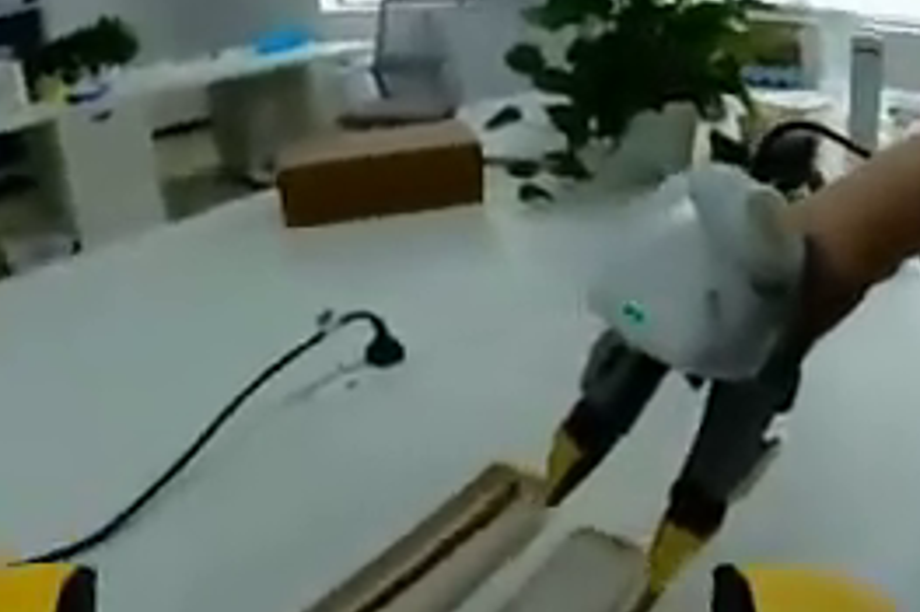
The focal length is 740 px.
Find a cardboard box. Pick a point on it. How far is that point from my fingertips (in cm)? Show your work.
Where the fingertips would meet: at (415, 517), depth: about 12.4 cm
Cardboard box: at (358, 173), depth: about 105.8 cm
Ahead = object depth - fingertip depth = 105.8 - 12.4 = 93.4 cm
Right of the fingertips: about -9.9 cm
Down from the fingertips: about -13.6 cm
Total distance = sqrt(ahead^2 + right^2 + down^2) = sqrt(93.4^2 + (-9.9)^2 + (-13.6)^2) = 94.9 cm
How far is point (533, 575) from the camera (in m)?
0.42
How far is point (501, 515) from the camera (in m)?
0.45
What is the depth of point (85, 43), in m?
3.07
